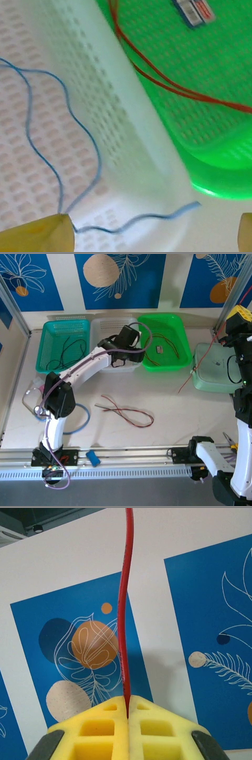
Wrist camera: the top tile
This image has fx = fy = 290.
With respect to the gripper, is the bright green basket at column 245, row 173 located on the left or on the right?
Easy: right.

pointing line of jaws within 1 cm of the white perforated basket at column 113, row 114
No.

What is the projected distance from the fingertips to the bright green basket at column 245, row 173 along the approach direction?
Around 8.5 cm forward.

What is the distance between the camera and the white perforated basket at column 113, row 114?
Somewhere near 20.5 cm.

